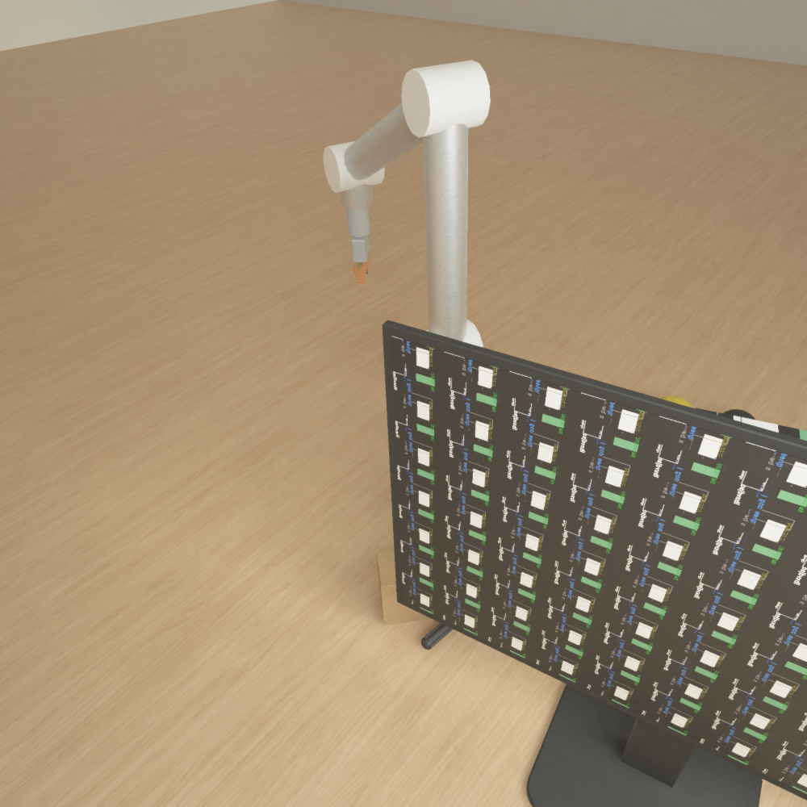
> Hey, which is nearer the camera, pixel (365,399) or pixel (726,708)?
pixel (726,708)
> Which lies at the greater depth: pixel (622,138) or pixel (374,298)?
pixel (622,138)
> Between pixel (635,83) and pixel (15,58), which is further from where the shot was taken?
pixel (15,58)
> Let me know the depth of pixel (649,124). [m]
2.50
